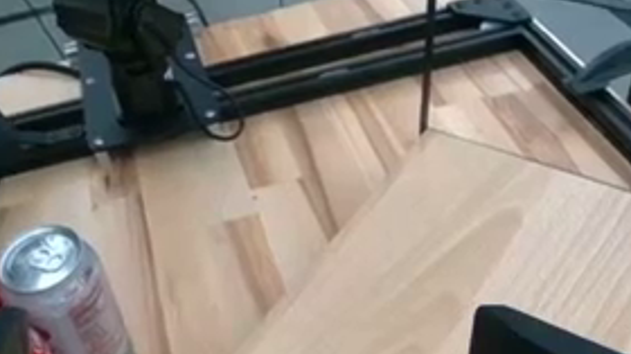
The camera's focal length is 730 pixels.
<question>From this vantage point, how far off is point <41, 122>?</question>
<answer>approx. 699 millimetres</answer>
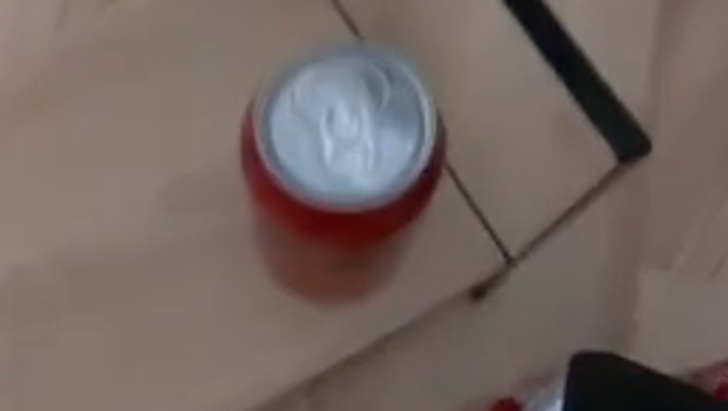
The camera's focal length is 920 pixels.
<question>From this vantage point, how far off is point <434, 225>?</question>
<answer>approx. 405 millimetres</answer>
